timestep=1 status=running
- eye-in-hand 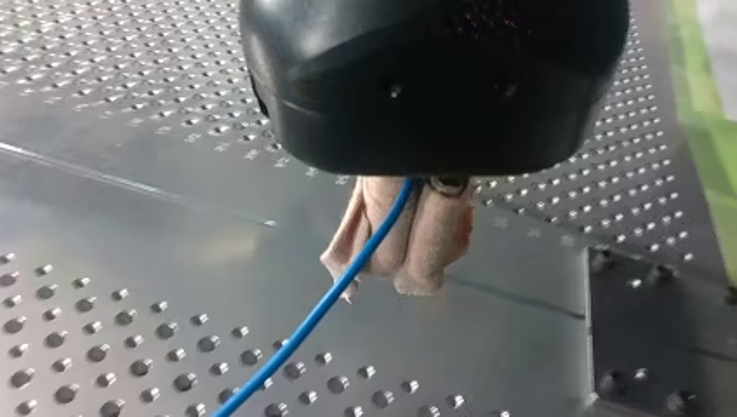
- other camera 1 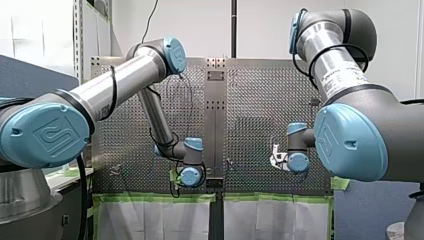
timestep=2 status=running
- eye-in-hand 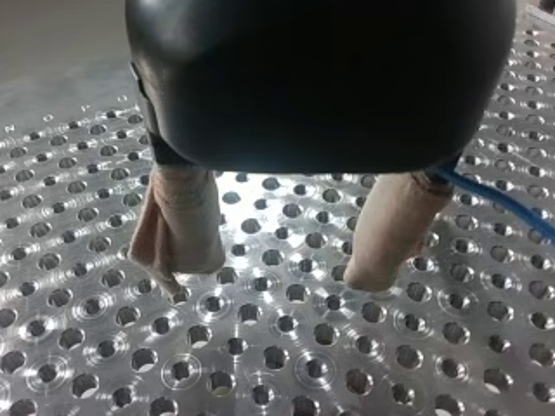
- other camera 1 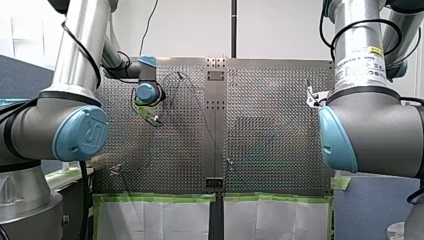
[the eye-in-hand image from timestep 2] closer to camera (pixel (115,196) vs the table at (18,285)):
table at (18,285)
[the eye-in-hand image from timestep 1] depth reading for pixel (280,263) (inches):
11
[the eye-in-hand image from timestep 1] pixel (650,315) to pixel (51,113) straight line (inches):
15
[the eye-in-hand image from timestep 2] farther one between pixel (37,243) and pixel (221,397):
pixel (37,243)
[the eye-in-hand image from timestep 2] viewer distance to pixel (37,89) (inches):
12
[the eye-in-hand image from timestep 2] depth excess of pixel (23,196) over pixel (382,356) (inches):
2
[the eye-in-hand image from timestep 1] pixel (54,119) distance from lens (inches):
13
